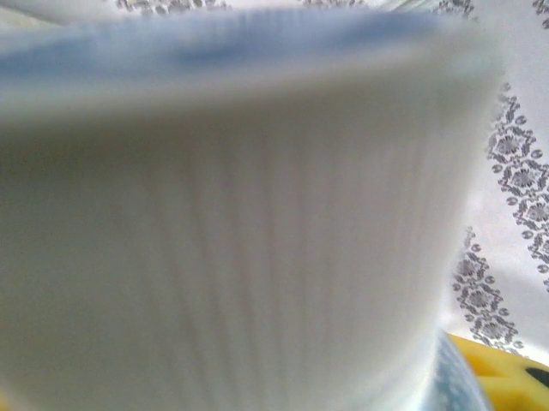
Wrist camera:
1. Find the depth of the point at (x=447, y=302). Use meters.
Approx. 0.626 m.
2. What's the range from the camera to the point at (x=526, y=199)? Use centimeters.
Approx. 54.3 cm.
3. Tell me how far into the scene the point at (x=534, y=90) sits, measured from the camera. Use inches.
Approx. 20.4 in.
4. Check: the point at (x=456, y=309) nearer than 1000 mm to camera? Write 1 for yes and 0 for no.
1
